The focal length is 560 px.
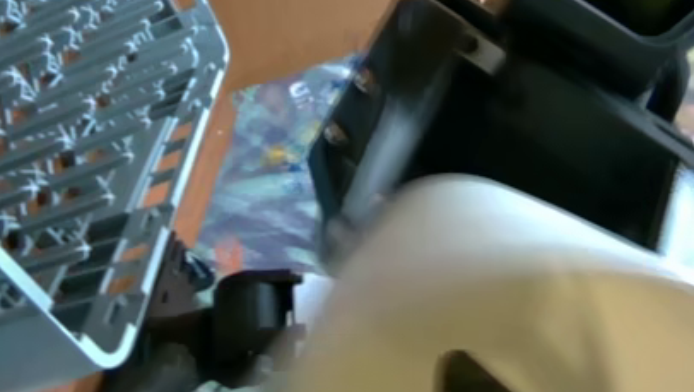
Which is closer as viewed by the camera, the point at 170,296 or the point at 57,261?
the point at 57,261

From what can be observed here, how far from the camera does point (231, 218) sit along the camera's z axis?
3.653 ft

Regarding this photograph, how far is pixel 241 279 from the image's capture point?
1.498ft

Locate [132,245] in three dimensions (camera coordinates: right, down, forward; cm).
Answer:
(-17.1, 3.9, 43.5)

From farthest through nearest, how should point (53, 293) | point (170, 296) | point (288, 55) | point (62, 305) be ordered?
1. point (288, 55)
2. point (170, 296)
3. point (53, 293)
4. point (62, 305)

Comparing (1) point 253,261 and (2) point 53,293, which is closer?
(2) point 53,293

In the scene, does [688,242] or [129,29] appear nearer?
[688,242]

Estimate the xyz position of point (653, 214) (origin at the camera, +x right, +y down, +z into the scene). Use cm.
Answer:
(8.3, 0.5, 15.5)

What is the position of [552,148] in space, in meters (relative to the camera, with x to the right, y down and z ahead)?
(0.064, -0.015, 0.175)

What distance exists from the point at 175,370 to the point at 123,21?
1.855ft

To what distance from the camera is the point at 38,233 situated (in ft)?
1.396

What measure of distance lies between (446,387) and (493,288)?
2.4cm

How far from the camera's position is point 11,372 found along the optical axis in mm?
326

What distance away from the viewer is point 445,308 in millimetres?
105

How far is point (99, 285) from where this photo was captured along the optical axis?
41.0 centimetres

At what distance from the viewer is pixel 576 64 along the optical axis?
18.1 cm

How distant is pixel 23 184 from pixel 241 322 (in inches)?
7.64

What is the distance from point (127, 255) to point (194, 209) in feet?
1.070

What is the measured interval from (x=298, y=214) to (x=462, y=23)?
3.139 feet

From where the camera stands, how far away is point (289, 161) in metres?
1.032

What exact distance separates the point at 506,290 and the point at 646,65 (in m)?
0.106

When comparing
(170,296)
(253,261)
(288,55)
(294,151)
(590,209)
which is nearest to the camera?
(590,209)

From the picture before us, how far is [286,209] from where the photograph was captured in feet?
3.601
